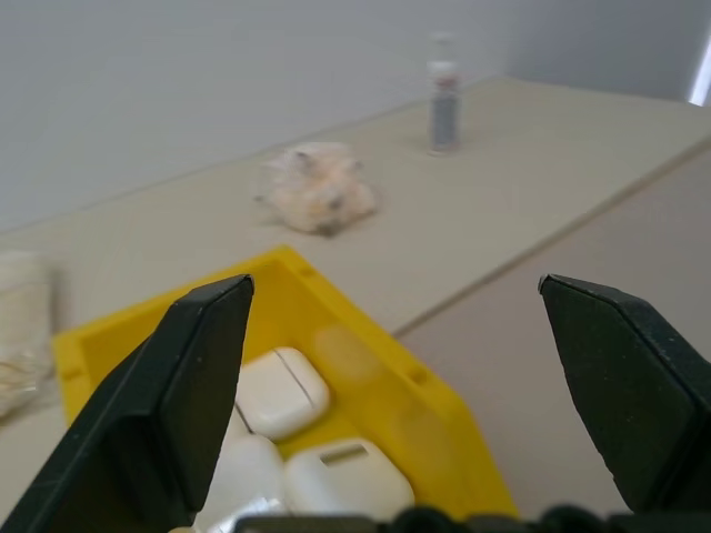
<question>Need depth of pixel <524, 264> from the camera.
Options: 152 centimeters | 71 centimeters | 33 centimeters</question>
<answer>33 centimeters</answer>
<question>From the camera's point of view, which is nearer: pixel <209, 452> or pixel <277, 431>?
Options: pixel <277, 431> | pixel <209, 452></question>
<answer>pixel <209, 452></answer>
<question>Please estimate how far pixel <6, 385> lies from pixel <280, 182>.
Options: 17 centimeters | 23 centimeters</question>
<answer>23 centimeters</answer>
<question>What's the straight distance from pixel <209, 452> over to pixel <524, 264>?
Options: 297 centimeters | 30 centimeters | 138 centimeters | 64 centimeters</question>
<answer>30 centimeters</answer>
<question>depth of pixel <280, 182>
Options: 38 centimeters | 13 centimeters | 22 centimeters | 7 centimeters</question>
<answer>38 centimeters</answer>
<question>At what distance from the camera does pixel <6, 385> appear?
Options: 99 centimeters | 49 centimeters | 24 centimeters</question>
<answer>24 centimeters</answer>
